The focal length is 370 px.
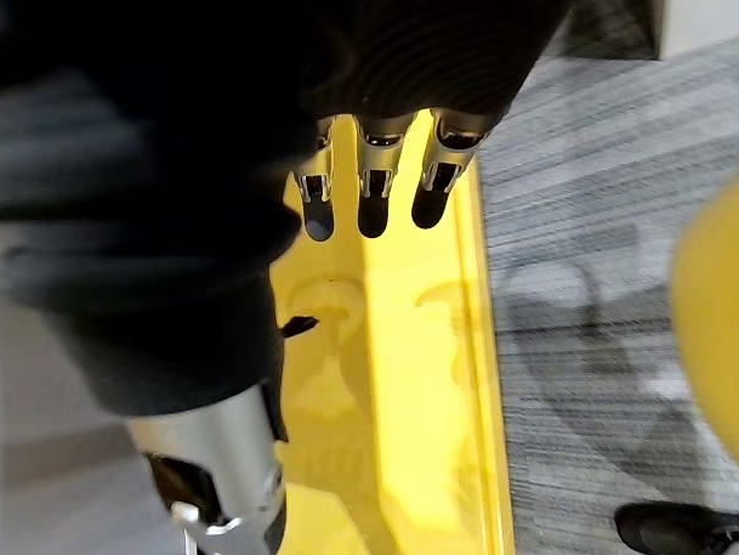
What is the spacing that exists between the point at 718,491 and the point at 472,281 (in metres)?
0.39

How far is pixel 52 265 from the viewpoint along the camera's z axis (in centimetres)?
4.8

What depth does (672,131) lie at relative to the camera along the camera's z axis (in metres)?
0.47

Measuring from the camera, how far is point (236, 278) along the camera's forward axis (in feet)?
0.18

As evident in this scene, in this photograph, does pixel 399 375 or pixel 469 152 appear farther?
pixel 399 375

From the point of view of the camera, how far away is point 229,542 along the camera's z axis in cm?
7.5

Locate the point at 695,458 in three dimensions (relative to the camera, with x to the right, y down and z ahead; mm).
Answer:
(394, 218, 447)

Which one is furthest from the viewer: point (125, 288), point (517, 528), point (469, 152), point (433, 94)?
point (517, 528)

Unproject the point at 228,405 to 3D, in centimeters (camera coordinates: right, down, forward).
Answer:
(-2.5, 2.3, 6.3)

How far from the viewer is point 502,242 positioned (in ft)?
1.86

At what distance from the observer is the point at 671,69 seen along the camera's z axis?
47.5cm

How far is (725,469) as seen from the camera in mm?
432

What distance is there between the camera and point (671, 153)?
0.47 m

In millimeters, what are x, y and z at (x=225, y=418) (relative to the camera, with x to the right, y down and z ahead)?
(-26, 25, 64)

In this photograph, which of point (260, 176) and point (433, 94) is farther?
point (433, 94)

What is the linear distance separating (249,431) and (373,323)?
0.38 m

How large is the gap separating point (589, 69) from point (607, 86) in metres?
0.04

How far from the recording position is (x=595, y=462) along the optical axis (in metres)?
0.50

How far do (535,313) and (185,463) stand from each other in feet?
1.80

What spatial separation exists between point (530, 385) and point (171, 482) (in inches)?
21.95

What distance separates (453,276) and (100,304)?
1.251ft

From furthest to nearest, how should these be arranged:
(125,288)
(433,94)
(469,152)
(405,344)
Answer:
(405,344), (469,152), (433,94), (125,288)

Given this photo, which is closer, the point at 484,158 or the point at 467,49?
the point at 467,49
